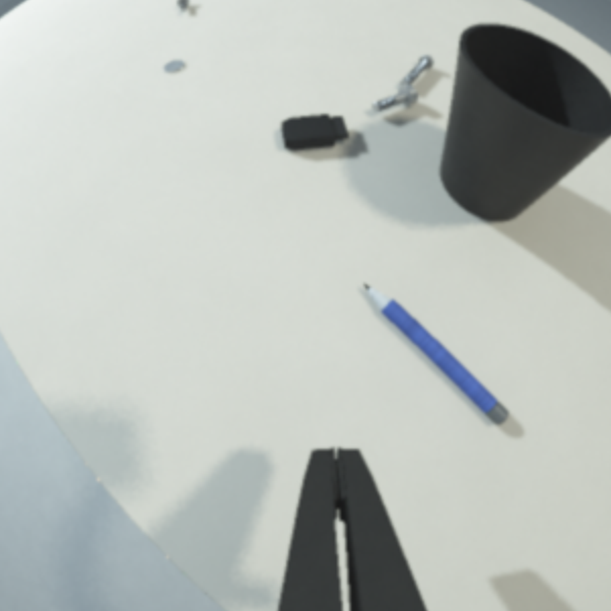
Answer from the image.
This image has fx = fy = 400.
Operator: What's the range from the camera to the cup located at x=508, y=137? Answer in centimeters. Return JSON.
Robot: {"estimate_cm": 15.2}
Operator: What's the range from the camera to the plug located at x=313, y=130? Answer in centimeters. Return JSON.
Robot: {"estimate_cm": 23.3}
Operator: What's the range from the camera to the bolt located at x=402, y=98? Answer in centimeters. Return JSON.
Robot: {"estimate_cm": 24.8}
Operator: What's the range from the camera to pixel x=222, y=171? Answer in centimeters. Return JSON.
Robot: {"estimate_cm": 23.6}
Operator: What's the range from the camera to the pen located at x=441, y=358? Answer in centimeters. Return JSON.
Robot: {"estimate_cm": 18.3}
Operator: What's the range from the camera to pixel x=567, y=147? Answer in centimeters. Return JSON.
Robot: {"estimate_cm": 14.0}
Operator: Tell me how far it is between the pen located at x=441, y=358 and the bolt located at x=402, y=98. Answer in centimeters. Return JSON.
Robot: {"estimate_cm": 18.4}
